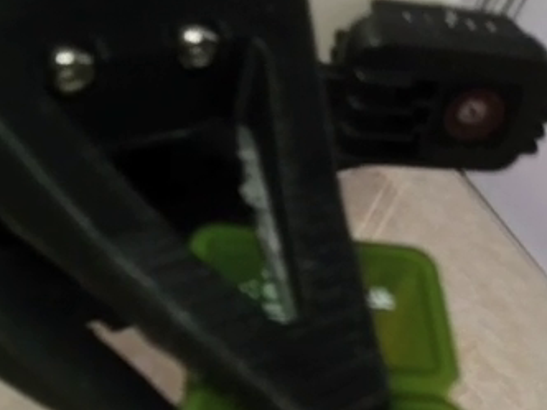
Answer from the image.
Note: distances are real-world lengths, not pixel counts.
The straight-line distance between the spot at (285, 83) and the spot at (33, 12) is 4.0 cm.
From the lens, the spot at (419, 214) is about 70.1 cm away.
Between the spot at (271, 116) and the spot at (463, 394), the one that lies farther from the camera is the spot at (463, 394).
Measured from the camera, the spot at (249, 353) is 10.5 cm away.
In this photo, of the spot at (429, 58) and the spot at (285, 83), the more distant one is the spot at (429, 58).
